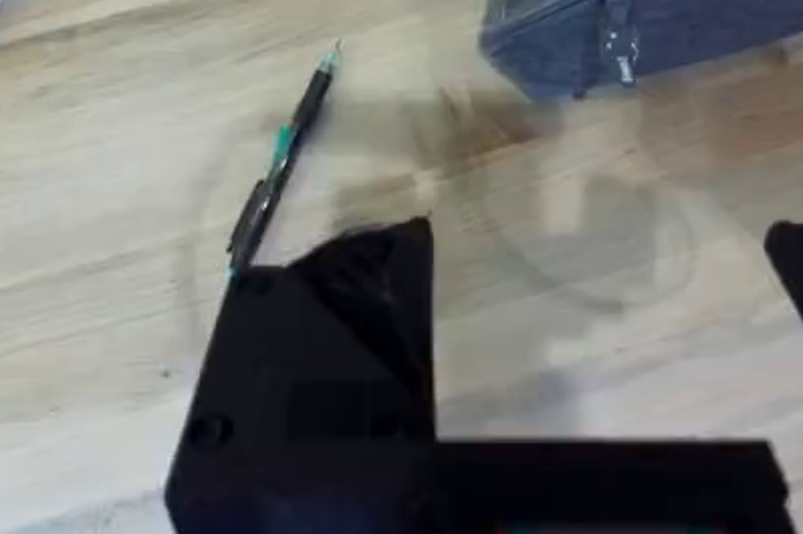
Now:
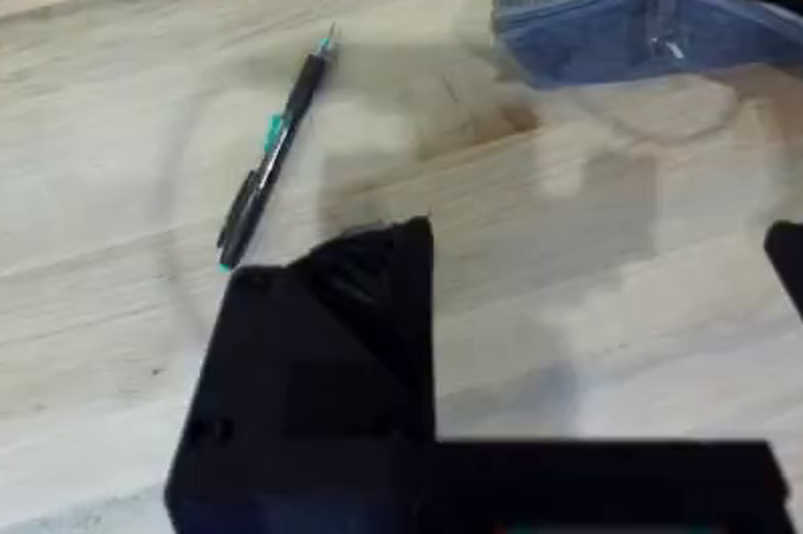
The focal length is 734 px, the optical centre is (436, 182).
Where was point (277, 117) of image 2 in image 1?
[285, 129]
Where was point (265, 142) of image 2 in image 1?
[273, 152]
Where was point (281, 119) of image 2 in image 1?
[288, 131]
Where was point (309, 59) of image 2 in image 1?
[316, 74]
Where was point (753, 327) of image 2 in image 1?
[748, 332]
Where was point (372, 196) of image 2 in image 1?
[375, 204]
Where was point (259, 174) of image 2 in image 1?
[267, 183]
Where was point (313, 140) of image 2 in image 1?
[319, 152]
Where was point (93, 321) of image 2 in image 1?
[108, 324]
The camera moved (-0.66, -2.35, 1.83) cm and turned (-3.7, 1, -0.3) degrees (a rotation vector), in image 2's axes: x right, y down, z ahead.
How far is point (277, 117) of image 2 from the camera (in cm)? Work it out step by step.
Same point in image 1: (285, 129)
Lens distortion: small
Corrected for the turn = (285, 129) rotated by (3.7, -1, 0.3) degrees = (271, 80)
Shift in y = 80 - 117 = -37 px
Pixels from centre = 80 - 182 = -102 px
Depth = (focal length · move down - pixels from centre · move ahead) / shift = (734 · (-2.35) - (-102) · 1.83) / (-37) = (-1724.9 - (-186.66)) / (-37) = -1538.24 / (-37) = 41.6 cm
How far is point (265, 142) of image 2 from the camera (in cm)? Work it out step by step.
Same point in image 1: (273, 152)
Lens distortion: small
Corrected for the turn = (273, 152) rotated by (3.7, -1, 0.3) degrees = (259, 103)
Shift in y = 103 - 142 = -39 px
Pixels from centre = 103 - 182 = -79 px
Depth = (focal length · move down - pixels from centre · move ahead) / shift = (734 · (-2.35) - (-79) · 1.83) / (-39) = (-1724.9 - (-144.57)) / (-39) = -1580.33 / (-39) = 40.5 cm
